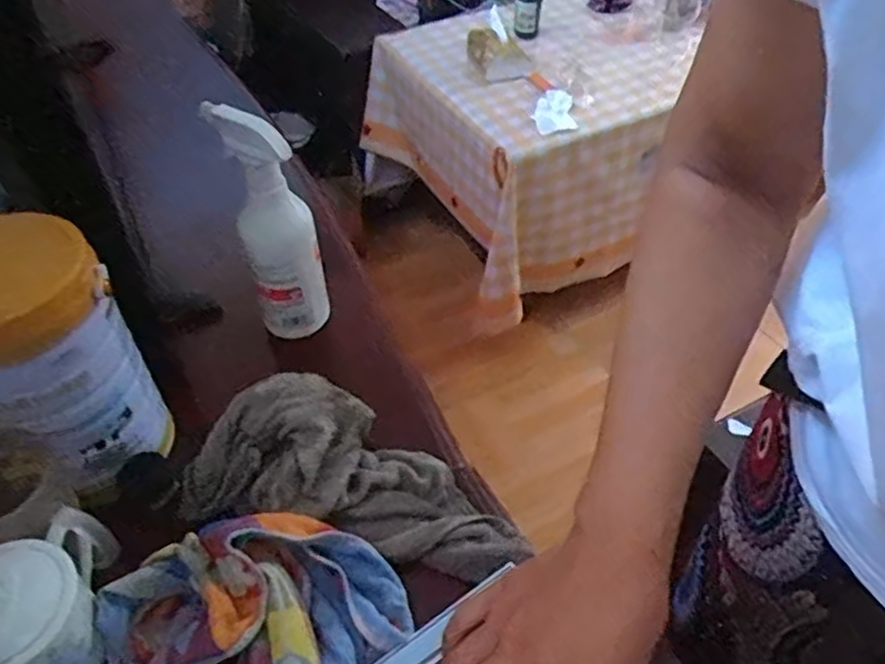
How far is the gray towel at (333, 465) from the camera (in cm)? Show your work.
Edges: (184, 469), (531, 547)
Real size: about 28.8 cm
Size in the image = sqrt((531 - 184)^2 + (547 - 469)^2) = 356 px
Focal length: about 700 px
Distance = focal length * real size / size in the image = 700 * 28.8 / 356 = 56.6 cm
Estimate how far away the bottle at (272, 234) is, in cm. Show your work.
Edges: (238, 109), (309, 336)
Real size: about 22.2 cm
Size in the image = sqrt((309 - 238)^2 + (336 - 109)^2) = 238 px
Distance = focal length * real size / size in the image = 700 * 22.2 / 238 = 65.3 cm
